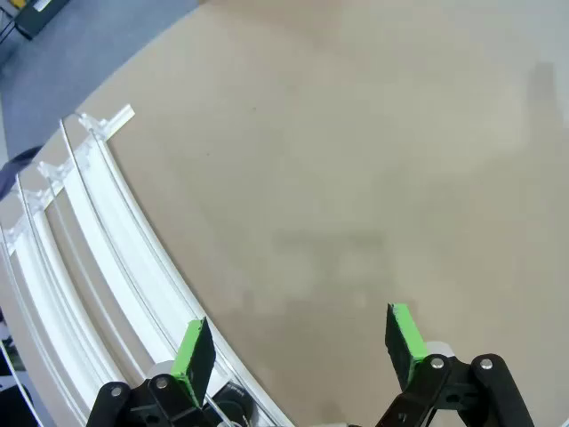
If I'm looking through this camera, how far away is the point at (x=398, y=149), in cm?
24.5 centimeters
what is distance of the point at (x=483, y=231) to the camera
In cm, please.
22.9 centimeters
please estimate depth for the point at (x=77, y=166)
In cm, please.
28.2 centimeters
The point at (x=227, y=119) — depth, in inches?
10.5 inches
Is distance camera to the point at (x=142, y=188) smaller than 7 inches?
no
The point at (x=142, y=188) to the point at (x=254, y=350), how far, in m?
0.173 meters
